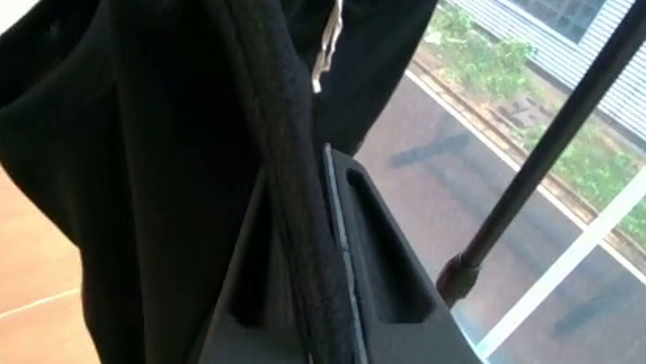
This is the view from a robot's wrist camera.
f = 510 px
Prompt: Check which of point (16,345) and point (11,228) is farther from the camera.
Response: point (11,228)

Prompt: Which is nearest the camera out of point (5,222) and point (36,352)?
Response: point (36,352)

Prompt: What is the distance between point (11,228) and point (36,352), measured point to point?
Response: 0.40 m

